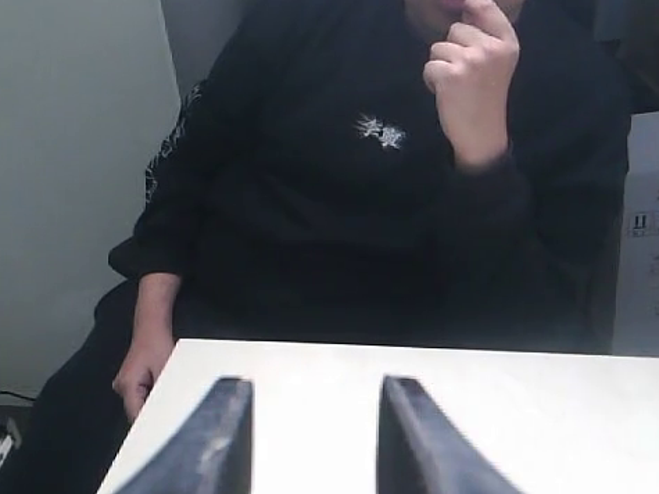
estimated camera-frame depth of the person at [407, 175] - 78.6 cm
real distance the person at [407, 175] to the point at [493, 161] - 13.4 cm
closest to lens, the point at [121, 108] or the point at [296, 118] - The point at [296, 118]
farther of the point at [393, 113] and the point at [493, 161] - The point at [393, 113]
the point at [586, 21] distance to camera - 83.4 cm
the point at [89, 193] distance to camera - 128.7 cm
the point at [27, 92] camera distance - 120.3 cm
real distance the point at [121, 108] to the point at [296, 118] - 52.1 cm
